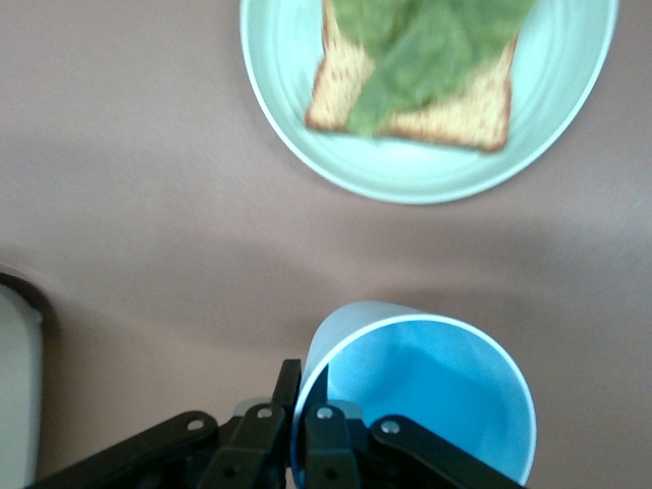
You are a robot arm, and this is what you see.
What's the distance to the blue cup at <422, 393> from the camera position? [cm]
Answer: 18.8 cm
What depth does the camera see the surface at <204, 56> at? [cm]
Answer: 25.5 cm
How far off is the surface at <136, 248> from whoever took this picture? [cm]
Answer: 27.8 cm
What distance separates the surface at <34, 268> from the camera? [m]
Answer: 0.288 m
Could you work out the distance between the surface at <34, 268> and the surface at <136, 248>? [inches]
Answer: 3.3 in
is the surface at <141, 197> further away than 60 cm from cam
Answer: no
